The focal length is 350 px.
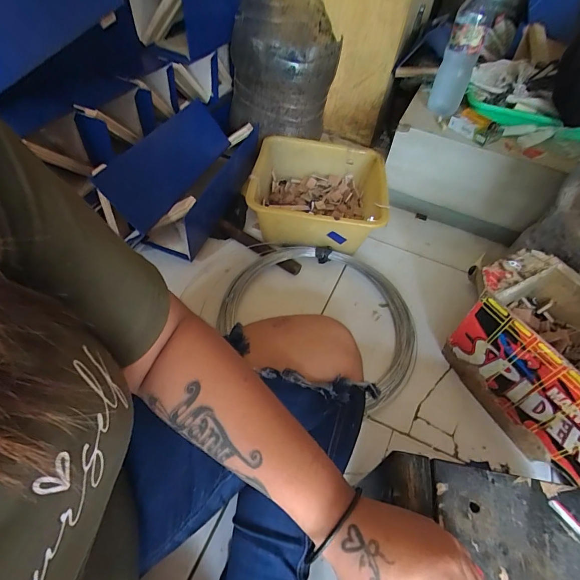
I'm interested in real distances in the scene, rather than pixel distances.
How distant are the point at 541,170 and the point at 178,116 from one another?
74.2 cm

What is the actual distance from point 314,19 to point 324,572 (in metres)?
0.98

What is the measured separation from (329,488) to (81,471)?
6.32 inches

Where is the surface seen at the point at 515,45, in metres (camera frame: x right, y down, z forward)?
(0.631, -0.684, 0.984)

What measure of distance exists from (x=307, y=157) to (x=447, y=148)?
294 millimetres

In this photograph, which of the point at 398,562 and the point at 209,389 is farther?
the point at 209,389

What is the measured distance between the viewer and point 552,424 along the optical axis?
469mm

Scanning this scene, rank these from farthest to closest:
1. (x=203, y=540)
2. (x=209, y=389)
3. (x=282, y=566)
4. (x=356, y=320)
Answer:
(x=356, y=320) > (x=203, y=540) > (x=282, y=566) > (x=209, y=389)

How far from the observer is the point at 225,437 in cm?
26.6

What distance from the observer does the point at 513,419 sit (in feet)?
1.70

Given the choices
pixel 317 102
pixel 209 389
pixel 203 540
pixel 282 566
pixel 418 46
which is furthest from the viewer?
pixel 418 46

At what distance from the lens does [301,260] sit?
0.71 meters

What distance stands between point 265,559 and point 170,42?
0.88m

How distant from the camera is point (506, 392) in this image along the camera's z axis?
0.52 metres

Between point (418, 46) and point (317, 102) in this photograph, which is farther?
point (418, 46)

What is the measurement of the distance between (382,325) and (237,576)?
43.2cm

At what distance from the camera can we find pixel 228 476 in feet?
1.23

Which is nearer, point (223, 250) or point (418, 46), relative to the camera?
point (223, 250)

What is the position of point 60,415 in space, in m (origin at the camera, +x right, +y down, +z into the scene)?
(-0.105, 0.058, 0.162)

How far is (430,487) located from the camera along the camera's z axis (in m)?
0.30

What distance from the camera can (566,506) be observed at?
0.30 metres

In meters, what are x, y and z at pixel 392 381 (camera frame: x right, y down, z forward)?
(0.166, 0.149, 0.569)

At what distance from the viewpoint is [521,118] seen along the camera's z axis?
720mm
